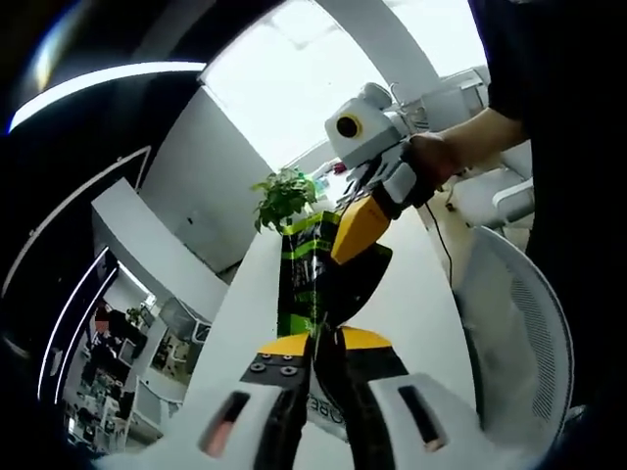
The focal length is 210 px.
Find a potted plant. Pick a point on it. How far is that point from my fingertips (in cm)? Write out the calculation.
Where the fingertips would meet: at (313, 314), depth ≈ 12.4 cm
Potted plant: at (288, 191), depth ≈ 105.2 cm
Ahead = object depth − fingertip depth = 105.2 − 12.4 = 92.8 cm
Right of the fingertips ≈ -14.8 cm
Down from the fingertips ≈ -27.6 cm
Straight-line distance = √(ahead² + right² + down²) = √(92.8² + (-14.8)² + (-27.6)²) = 97.9 cm
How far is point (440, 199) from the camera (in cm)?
173.3
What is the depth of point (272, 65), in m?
1.752
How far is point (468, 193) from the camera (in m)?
1.178
